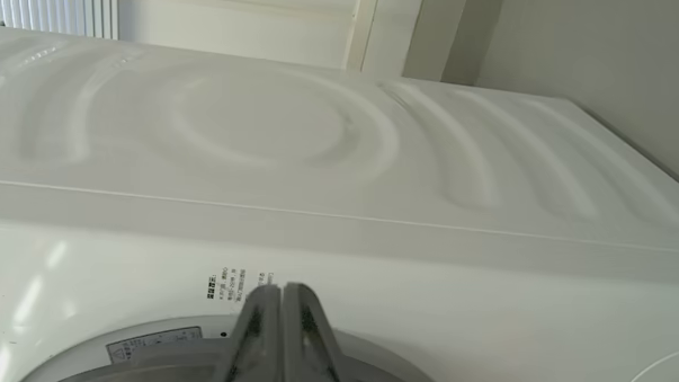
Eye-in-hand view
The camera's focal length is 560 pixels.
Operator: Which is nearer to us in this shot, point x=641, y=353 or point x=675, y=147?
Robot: point x=641, y=353
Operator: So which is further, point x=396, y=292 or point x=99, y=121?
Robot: point x=99, y=121
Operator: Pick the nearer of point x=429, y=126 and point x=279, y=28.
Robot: point x=429, y=126
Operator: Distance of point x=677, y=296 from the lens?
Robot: 17.8 in
